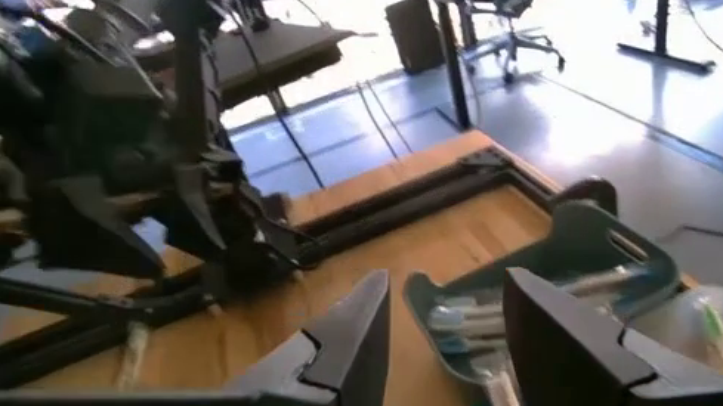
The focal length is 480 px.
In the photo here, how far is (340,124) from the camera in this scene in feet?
10.95

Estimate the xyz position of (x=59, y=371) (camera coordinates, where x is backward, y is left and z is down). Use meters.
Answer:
(-0.592, 0.351, 0.197)

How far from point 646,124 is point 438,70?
1.70 metres

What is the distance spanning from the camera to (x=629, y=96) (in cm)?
253.9

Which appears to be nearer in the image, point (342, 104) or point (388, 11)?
point (388, 11)

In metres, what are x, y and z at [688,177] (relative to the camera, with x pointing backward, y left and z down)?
(-1.845, -1.352, -0.105)

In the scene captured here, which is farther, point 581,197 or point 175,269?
point 175,269

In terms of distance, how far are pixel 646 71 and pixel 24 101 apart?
3.18m

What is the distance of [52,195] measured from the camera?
0.28 meters

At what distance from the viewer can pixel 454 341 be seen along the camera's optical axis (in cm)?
42.3

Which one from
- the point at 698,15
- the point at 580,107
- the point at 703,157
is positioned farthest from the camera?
the point at 698,15

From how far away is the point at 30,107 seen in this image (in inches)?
13.33

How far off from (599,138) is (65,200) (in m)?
2.44

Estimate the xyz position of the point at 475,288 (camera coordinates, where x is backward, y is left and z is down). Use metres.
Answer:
(-0.444, -0.108, 0.081)

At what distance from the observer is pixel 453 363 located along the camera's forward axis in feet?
1.36

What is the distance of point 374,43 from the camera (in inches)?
143.21

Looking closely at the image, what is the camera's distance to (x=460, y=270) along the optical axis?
53.3 cm

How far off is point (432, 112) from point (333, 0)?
3.803 ft

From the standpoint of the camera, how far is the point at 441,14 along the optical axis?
237.9 cm

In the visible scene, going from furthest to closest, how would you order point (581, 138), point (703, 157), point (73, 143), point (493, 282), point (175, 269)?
point (581, 138)
point (703, 157)
point (175, 269)
point (493, 282)
point (73, 143)

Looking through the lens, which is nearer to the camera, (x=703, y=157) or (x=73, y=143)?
(x=73, y=143)

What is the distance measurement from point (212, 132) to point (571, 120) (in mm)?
2391

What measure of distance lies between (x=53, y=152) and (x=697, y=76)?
309.5cm
